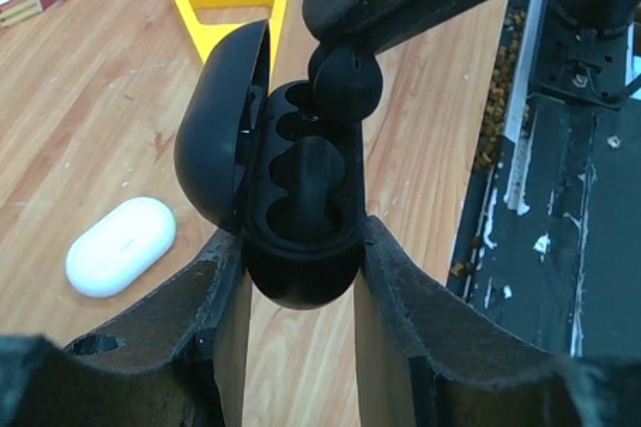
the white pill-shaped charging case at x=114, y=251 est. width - 4 cm.
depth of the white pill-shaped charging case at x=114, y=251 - 34 cm.
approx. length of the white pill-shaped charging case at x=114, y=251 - 7 cm.
